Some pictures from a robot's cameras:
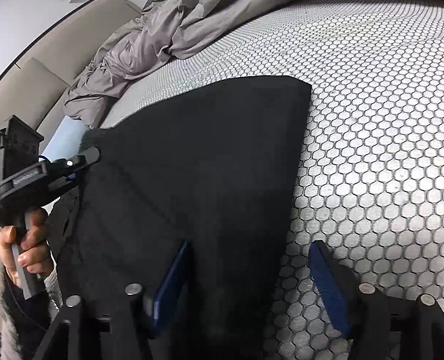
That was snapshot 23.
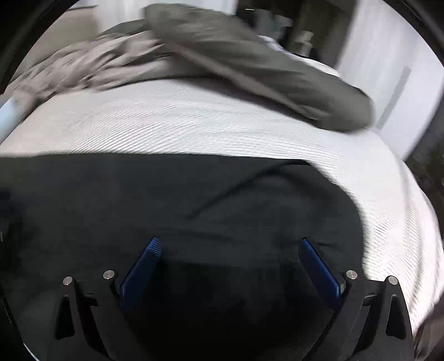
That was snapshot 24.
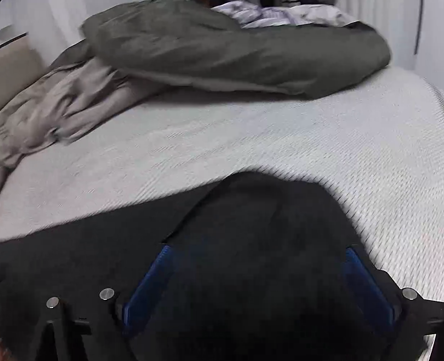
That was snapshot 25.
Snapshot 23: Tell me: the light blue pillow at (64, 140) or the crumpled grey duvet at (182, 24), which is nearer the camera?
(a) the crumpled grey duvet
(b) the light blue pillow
(a)
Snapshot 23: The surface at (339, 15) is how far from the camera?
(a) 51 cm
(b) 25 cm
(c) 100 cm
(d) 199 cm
(b)
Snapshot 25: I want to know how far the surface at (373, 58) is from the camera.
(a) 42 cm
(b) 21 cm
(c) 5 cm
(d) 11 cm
(a)
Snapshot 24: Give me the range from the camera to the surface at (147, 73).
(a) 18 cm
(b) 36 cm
(b)
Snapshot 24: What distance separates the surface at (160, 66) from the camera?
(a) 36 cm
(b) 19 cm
(a)
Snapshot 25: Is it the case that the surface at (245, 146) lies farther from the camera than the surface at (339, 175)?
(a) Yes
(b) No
(a)
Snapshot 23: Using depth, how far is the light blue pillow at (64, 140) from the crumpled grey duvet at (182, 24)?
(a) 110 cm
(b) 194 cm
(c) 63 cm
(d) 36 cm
(c)
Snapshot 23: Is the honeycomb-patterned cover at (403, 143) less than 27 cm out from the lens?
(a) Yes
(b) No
(a)
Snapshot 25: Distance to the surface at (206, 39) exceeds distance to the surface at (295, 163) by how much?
7 cm
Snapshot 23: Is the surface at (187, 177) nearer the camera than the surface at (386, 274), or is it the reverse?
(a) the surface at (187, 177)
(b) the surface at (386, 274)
(b)
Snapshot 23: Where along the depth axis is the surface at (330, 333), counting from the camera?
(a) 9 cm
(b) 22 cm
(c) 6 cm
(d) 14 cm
(a)
